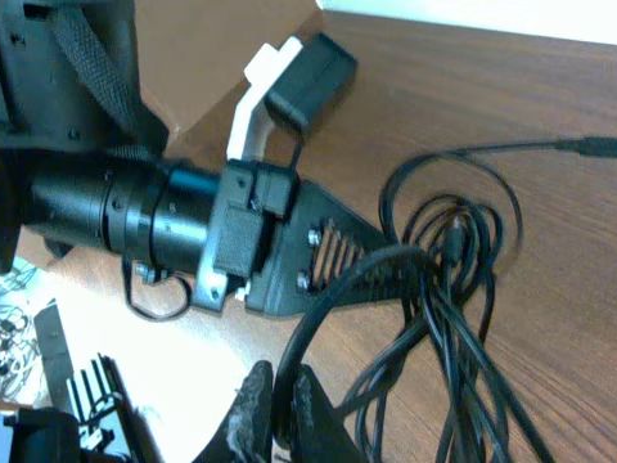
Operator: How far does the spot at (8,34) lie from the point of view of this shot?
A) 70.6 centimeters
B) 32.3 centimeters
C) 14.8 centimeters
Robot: C)
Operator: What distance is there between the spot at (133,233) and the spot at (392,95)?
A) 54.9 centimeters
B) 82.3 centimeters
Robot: A)
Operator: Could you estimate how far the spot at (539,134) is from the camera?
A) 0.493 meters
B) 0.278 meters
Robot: A)
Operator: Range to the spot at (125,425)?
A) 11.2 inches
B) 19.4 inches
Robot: B)
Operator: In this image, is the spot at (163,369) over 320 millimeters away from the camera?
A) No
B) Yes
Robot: B)
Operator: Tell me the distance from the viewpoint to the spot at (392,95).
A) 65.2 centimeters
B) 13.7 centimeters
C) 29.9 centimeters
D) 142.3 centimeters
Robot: A)
